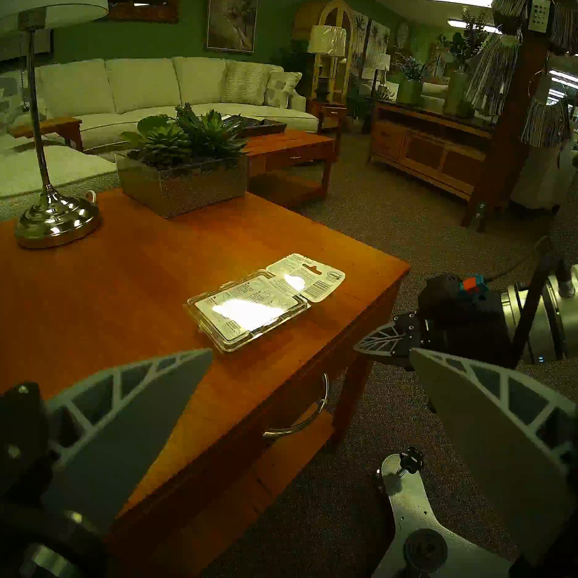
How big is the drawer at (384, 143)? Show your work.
Actual span ≈ 32.6 cm
Opposite edges: (382, 155), (390, 123)
Apparent span = √((390 − 382)² + (155 − 123)²) = 33 px
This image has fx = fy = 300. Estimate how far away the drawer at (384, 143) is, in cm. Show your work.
Depth = focal length × actual span ÷ apparent span = 300 × 32.6 ÷ 33 = 296.4 cm
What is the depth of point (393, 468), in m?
0.697
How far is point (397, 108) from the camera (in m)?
2.822
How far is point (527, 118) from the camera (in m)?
1.691
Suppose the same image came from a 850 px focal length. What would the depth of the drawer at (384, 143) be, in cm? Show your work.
Depth = focal length × actual span ÷ apparent span = 850 × 32.6 ÷ 33 = 839.7 cm
